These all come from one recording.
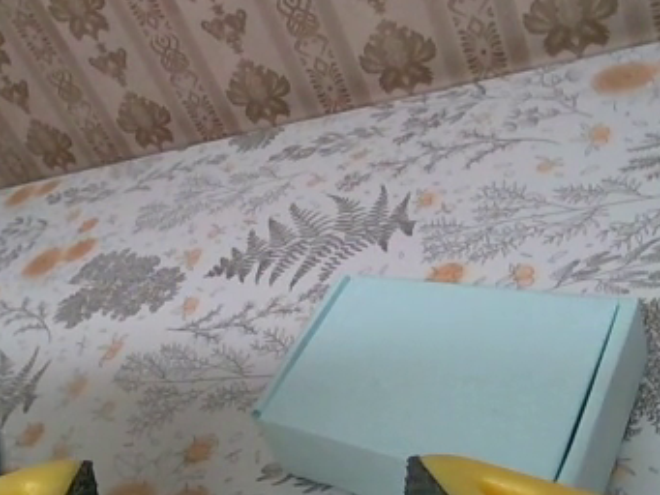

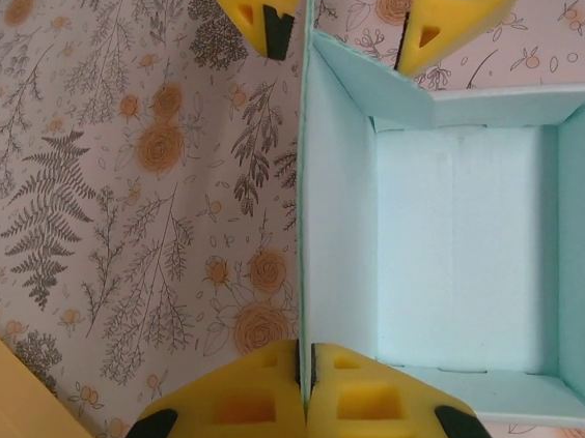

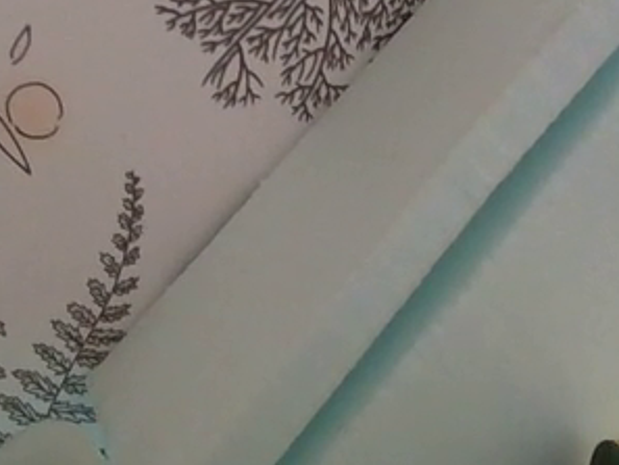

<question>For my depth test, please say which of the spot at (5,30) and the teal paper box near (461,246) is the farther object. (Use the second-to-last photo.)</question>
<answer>The spot at (5,30)</answer>
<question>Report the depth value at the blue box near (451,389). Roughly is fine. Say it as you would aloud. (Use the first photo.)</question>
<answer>Thirty-four centimetres</answer>
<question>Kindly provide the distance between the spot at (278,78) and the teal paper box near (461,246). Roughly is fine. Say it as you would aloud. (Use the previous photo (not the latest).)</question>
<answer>Nineteen centimetres</answer>
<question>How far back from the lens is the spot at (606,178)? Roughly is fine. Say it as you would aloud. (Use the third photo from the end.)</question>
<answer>Forty-seven centimetres</answer>
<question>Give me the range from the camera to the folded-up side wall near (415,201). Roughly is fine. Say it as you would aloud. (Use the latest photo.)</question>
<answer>Eight centimetres</answer>
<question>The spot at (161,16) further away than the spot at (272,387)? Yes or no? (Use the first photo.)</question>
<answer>Yes</answer>
